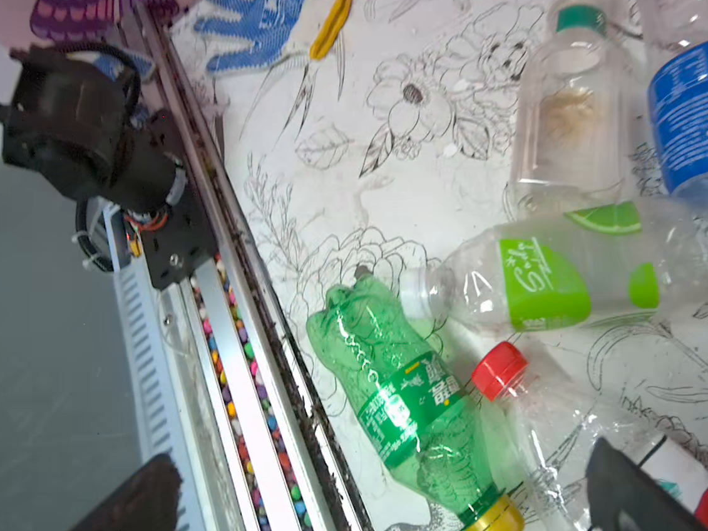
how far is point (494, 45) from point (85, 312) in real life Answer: about 45.6 centimeters
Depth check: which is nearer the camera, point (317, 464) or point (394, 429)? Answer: point (394, 429)
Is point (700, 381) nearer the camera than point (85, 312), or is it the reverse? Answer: point (700, 381)
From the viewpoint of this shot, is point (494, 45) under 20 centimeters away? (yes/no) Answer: no
